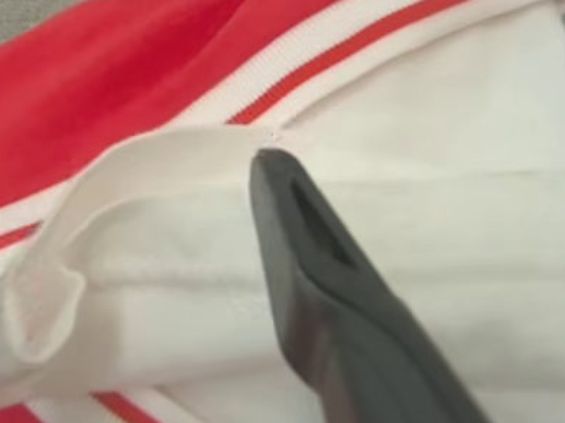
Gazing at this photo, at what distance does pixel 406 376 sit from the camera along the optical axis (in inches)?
3.05

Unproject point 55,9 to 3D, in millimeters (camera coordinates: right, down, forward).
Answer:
(-71, -63, 212)

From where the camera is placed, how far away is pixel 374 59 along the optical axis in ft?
0.495

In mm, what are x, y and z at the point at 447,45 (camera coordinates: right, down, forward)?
(34, -35, 157)

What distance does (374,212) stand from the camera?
13.6cm

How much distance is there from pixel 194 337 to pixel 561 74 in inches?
3.60

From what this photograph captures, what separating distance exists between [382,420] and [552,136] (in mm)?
93

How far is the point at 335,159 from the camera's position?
148mm

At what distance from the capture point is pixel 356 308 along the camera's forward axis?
8.4 cm

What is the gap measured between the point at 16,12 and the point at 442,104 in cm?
13.7

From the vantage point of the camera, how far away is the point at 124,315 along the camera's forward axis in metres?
0.131

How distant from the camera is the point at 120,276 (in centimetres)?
13.1

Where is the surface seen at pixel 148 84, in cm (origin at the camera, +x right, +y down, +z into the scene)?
(-3.2, -3.0, 17.0)

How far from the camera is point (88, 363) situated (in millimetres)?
132

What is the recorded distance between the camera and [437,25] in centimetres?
15.2
